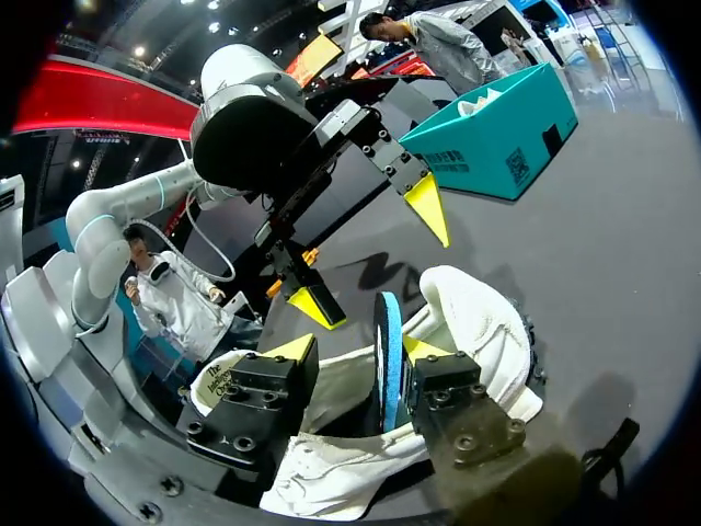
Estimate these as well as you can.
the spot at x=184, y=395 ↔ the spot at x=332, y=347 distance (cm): 106.8
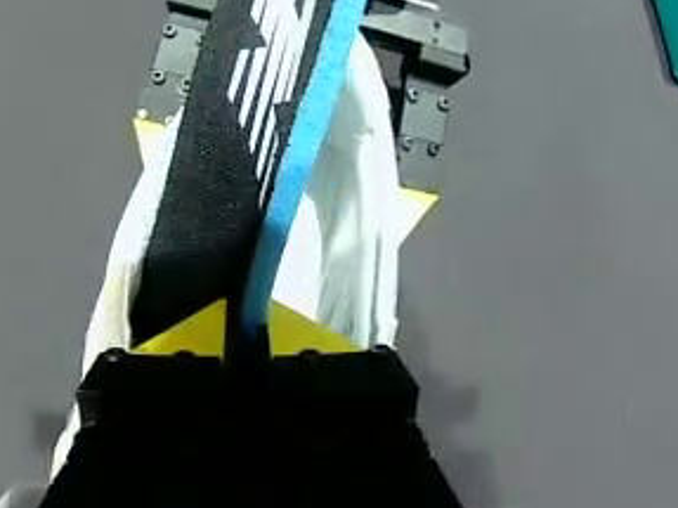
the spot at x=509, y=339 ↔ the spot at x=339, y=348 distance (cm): 16.2
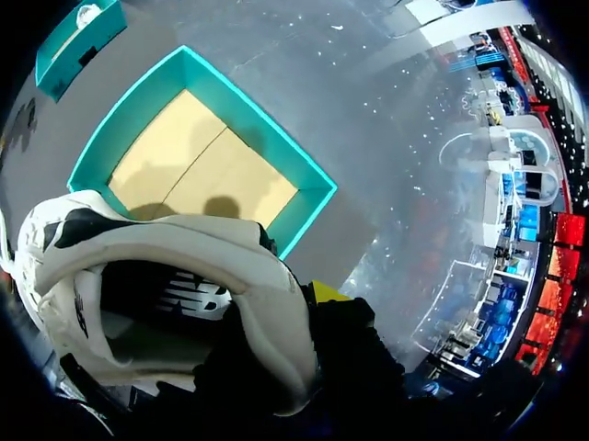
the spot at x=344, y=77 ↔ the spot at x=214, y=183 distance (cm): 47.0
